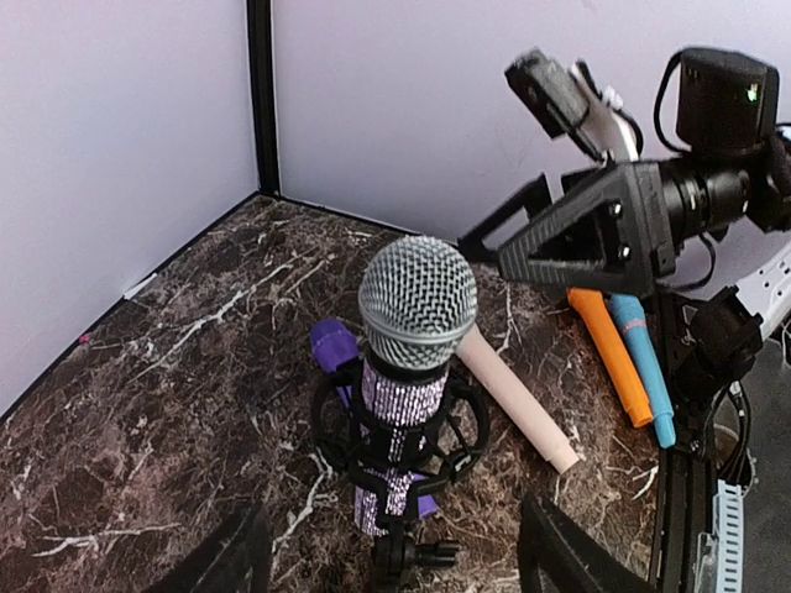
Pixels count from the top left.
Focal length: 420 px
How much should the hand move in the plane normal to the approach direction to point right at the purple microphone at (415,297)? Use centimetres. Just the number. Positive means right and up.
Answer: 0.9, 2.1
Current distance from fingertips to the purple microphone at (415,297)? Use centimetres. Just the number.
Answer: 9.0
